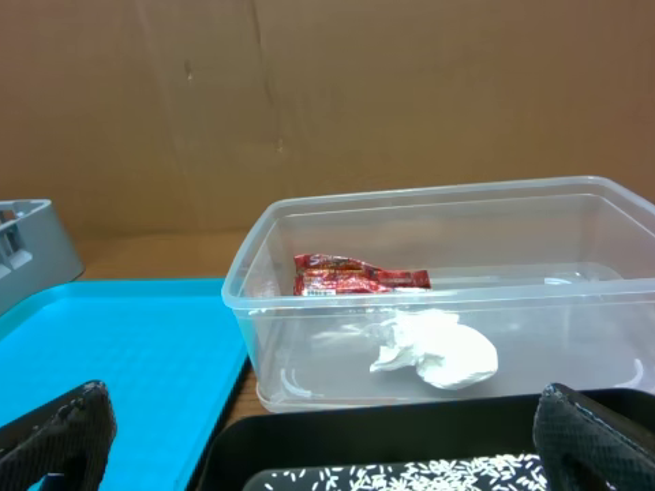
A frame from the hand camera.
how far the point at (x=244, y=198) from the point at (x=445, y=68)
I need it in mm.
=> 317
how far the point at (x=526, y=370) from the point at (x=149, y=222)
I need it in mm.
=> 570
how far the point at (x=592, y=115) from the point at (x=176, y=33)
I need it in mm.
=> 516
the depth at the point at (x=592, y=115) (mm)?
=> 528
